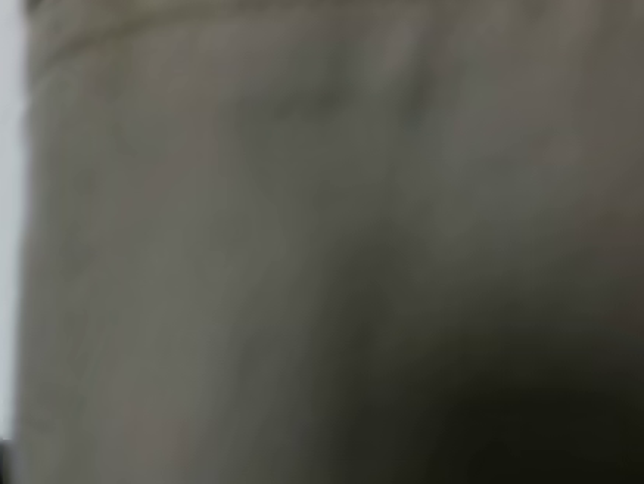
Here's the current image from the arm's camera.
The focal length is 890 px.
Input: I want to know how far the khaki cloth at 379,216 is from the camera. A rough figure will do.
Output: about 5 inches
Input: How far is point 322,226 from where the picture was taken? A rough figure will do.
Output: about 5 inches
Input: Depth reading at point 224,140? A rough figure will do.
Output: about 5 inches
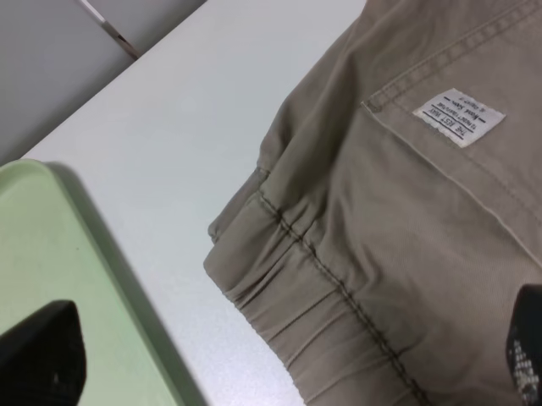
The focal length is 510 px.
Input: I want to know how far the sewn label at 457,114 is from the camera. A rough figure will do.
Output: about 9 inches
Input: How far is the elastic gathers at 322,280 from where the picture was taken? A rough figure will do.
Output: about 9 inches
Input: Depth reading at point 80,49? A rough figure will do.
Output: about 13 inches
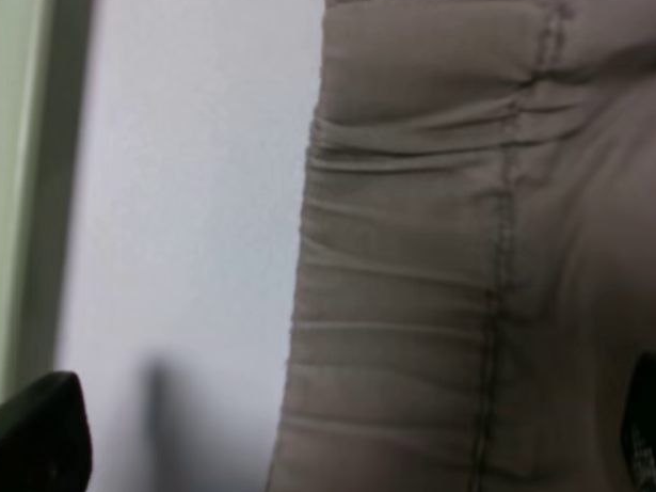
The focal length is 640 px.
Input: I want to know how far the green strip at 8,153 is from the camera. A rough figure will do.
Output: about 5 inches
Input: How far is the waistband at 411,259 from where the picture was taken? A rough figure will do.
Output: about 5 inches
Input: Depth reading at point 596,297? A rough figure will do.
Output: about 5 inches
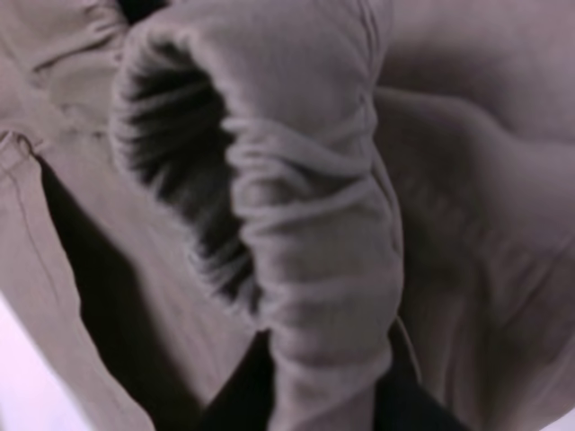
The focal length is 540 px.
Input: I want to know how far point 246,387 is from the camera. A rough figure will do.
Output: about 4 inches
Input: How far is point 353,317 from where the picture was taken? A rough figure will do.
Output: about 4 inches
Input: Depth reading at point 243,407? A rough figure will do.
Output: about 3 inches
